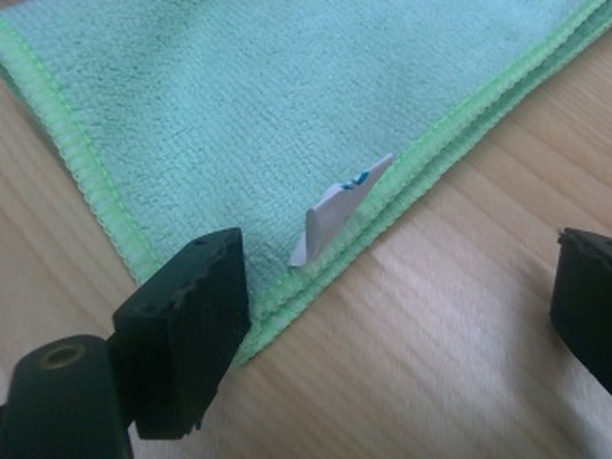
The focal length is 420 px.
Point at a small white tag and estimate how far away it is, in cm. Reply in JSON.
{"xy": [329, 213], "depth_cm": 8.6}
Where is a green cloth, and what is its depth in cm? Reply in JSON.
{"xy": [217, 106], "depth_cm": 10.8}
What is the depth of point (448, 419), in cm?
9.3
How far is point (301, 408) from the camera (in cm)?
9.5
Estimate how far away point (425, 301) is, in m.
0.104
